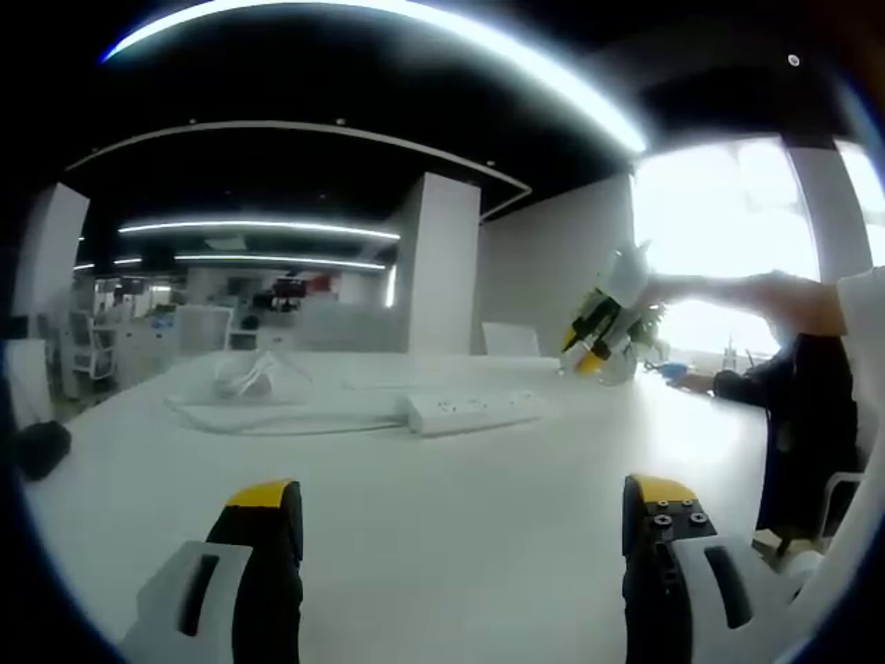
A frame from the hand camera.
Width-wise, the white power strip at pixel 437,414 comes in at 4.2 centimeters.
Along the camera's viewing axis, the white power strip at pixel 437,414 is 31.5 centimeters out.
